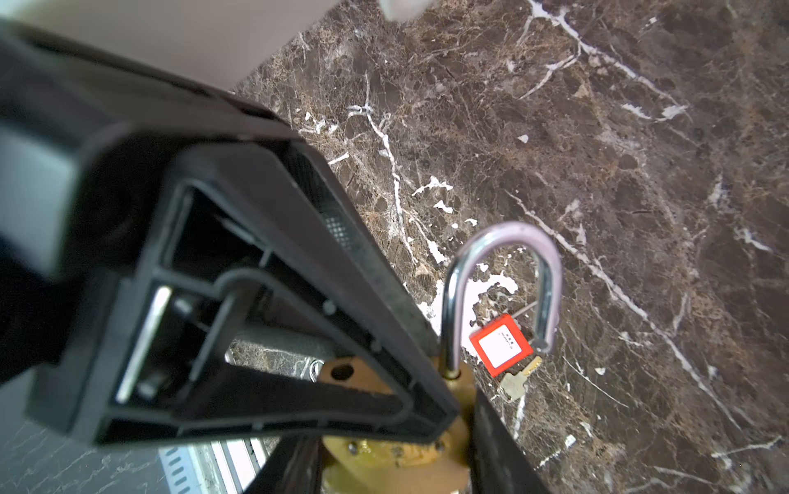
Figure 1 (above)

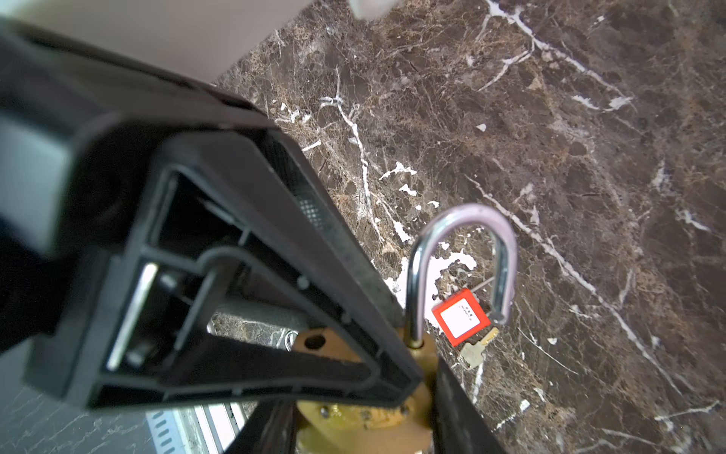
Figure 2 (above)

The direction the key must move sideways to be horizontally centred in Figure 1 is left.
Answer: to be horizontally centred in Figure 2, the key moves left.
